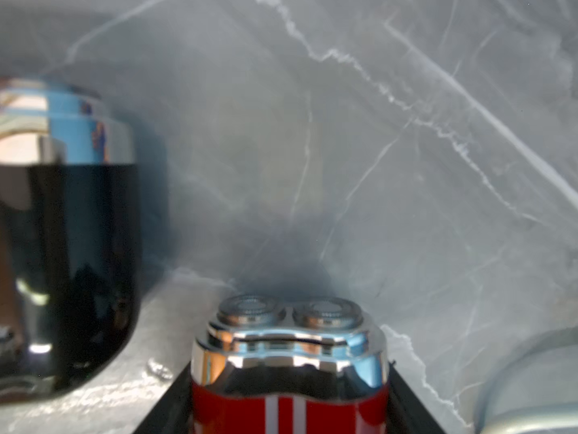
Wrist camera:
- For pixel (393, 159) and the red electric shaver seen at (288, 404), how much farther from the camera is the first? Tell me briefly.
- Roughly 3.8 centimeters.
- Estimate how far from the lens pixel (217, 290) is. Tell me briefly.
- Close to 9.7 centimeters.
- Camera distance of pixel (390, 145)? Tell me briefly.
- Around 10.2 centimeters.
- Which sits in front relative to the camera, pixel (96, 225) or pixel (508, 379)? Tell me briefly.
- Pixel (96, 225), by the look of it.
- So how far is pixel (508, 379) from pixel (217, 290)? Tell me briefly.
- Somewhere around 14.5 centimeters.
- Q: distance between pixel (390, 145) and the red electric shaver seen at (288, 404)? Tell me briefly.
- 8.5 centimeters or so.
- What's the z-distance of pixel (371, 133) from the camera? Tell me briefly.
- Roughly 10.0 centimeters from the viewpoint.
- Can you tell how far pixel (6, 54) is from the camera? Answer in a sentence.
- It's roughly 7.5 centimeters from the lens.
